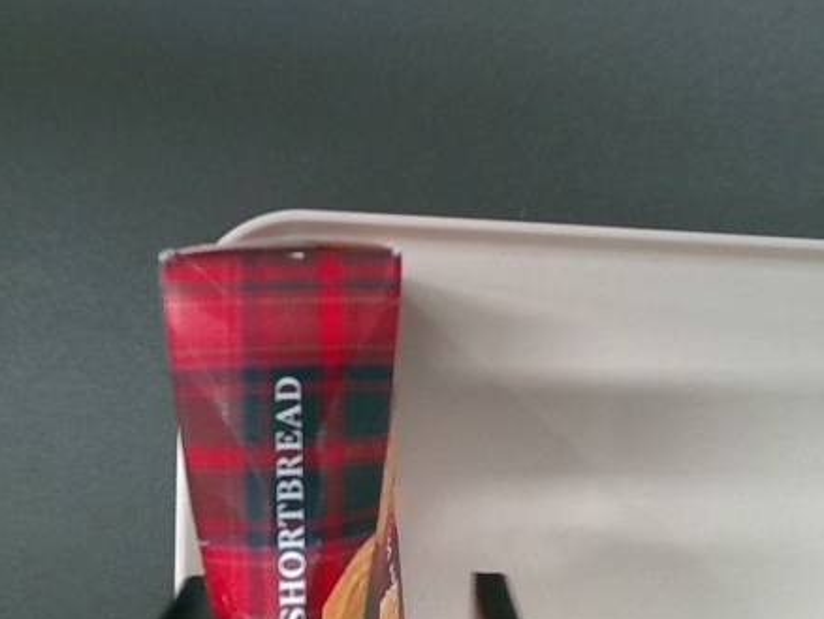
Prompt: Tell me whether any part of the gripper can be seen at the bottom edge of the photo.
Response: Yes, it can

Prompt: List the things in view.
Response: Red tartan shortbread box, off-white tray, dark grey surface, gripper fingertips

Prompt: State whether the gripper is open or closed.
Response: Open

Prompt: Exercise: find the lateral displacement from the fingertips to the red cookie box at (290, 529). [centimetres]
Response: left: 0.4

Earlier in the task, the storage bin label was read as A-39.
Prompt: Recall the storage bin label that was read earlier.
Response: A-39

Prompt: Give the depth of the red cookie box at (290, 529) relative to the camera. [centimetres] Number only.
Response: 11.3

